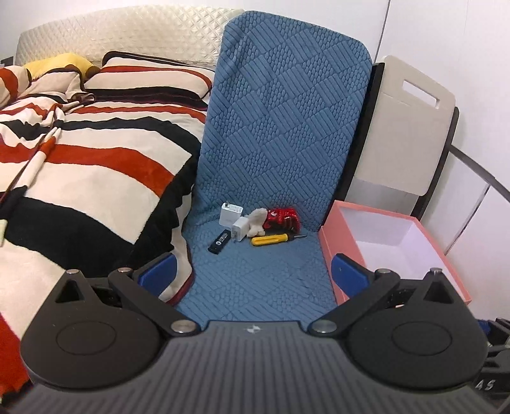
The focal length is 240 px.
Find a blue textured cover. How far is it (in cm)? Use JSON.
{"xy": [280, 127], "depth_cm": 54.3}
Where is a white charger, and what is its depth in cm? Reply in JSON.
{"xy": [231, 213], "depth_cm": 58.7}
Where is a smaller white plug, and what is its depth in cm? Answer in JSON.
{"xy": [241, 228], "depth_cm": 55.5}
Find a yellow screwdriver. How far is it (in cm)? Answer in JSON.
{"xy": [270, 238], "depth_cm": 57.7}
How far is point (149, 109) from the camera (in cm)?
74.4
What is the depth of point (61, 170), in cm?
34.5
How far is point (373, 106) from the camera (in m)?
0.496
